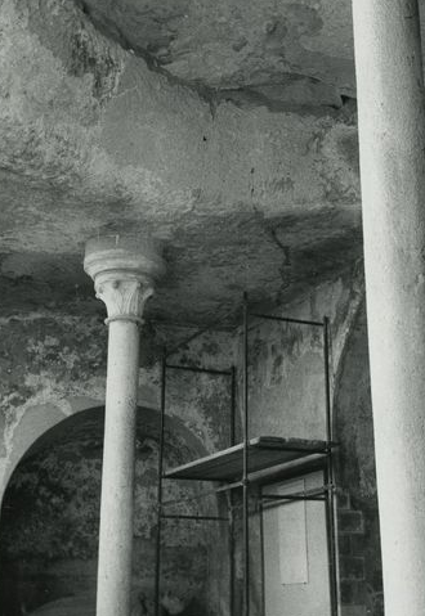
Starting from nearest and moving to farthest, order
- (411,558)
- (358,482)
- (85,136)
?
(411,558) → (85,136) → (358,482)

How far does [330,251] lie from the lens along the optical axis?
9031 mm

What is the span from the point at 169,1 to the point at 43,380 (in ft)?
17.9

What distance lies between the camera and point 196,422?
11.2 meters

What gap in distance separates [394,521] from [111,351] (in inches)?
208

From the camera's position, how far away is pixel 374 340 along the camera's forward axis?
3805 mm

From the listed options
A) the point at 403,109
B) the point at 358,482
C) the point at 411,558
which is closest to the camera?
the point at 411,558

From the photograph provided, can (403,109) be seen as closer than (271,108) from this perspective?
Yes

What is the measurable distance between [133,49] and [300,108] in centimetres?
153

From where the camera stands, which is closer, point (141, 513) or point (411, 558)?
point (411, 558)

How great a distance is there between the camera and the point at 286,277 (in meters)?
9.70

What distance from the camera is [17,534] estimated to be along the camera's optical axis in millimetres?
11548

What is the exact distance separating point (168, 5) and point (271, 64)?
993 mm

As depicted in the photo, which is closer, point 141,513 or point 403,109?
point 403,109

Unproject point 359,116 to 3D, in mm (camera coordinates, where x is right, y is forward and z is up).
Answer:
(670, 4143, 872)

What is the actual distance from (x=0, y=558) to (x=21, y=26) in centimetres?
712

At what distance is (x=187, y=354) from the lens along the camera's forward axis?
11310mm

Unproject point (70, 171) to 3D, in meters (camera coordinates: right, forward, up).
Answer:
(-1.11, 7.21, 1.07)

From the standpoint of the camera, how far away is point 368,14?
4.19m

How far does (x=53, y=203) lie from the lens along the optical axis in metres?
7.82

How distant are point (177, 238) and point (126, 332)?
3.24 feet

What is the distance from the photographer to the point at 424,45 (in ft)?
21.6

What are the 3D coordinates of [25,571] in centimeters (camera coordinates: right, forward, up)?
(-232, 1146, -327)
